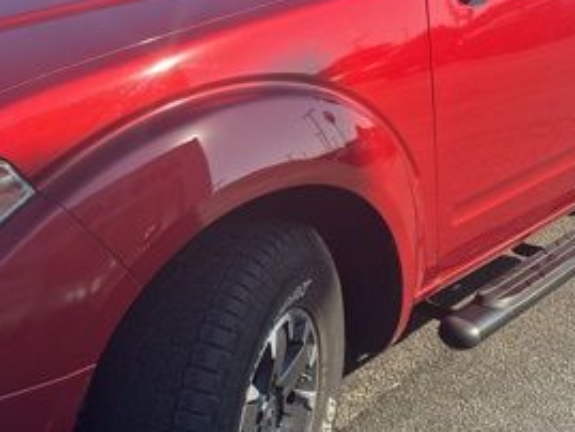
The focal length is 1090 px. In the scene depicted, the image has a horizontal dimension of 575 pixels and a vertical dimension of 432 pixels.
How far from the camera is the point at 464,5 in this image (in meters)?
2.75

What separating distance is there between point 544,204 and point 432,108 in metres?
0.83

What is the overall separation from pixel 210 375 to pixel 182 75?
58 cm

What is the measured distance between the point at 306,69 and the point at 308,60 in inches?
0.9

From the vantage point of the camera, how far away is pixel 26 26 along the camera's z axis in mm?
2197

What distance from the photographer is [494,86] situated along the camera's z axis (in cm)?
289

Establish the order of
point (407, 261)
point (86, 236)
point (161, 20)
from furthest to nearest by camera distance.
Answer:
point (407, 261)
point (161, 20)
point (86, 236)

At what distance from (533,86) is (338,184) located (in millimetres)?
922

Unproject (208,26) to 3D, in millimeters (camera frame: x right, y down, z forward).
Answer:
(-161, -387, 2228)

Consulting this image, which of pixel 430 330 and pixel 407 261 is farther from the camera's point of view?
pixel 430 330

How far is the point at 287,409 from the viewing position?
8.40 feet

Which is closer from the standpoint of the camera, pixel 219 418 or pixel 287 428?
pixel 219 418

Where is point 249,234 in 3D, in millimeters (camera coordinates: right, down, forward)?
(-81, 38, 2315)

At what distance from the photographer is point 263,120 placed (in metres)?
2.21

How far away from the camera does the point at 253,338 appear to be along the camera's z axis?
2.21 metres

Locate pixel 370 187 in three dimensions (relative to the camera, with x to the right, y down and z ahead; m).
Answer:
(0.19, -0.07, 2.48)

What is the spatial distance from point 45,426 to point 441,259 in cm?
132

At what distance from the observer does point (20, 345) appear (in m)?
1.86

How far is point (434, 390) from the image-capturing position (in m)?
3.47

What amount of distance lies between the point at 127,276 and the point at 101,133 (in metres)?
0.26

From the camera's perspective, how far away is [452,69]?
2.72m

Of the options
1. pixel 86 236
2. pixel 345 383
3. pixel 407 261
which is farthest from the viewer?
pixel 345 383

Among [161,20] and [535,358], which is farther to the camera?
[535,358]
